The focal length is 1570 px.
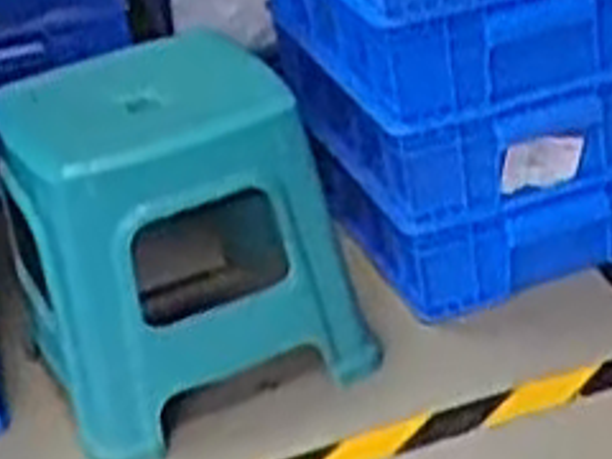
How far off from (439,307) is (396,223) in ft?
0.28

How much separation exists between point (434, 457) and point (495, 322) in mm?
147

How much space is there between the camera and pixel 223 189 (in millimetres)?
1256

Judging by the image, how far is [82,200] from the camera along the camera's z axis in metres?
1.20

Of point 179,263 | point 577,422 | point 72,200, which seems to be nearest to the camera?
point 72,200

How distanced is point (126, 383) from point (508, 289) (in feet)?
1.16

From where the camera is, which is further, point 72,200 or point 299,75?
point 299,75

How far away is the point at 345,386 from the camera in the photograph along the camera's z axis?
1.36 m

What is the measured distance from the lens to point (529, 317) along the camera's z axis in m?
1.38

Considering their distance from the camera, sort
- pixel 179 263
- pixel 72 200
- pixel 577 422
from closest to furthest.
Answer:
pixel 72 200 < pixel 577 422 < pixel 179 263

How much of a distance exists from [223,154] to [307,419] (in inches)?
11.00

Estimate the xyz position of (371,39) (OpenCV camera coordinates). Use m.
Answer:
(0.053, -0.155, 1.284)

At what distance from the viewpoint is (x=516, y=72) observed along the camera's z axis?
4.317 feet

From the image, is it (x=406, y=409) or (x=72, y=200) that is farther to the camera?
(x=406, y=409)

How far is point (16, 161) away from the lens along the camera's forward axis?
1.28m

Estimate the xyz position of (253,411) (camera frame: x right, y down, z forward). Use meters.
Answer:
(-0.045, 0.158, 1.369)

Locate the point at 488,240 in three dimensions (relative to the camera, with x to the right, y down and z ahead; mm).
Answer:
(159, 10, 1369)

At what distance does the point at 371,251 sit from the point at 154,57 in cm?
27.1

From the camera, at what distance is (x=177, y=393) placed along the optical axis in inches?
52.01

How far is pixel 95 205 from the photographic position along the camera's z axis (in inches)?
47.34

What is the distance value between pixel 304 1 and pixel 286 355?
31.0cm

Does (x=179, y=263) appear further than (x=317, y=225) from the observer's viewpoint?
Yes

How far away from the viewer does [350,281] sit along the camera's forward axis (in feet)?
4.42
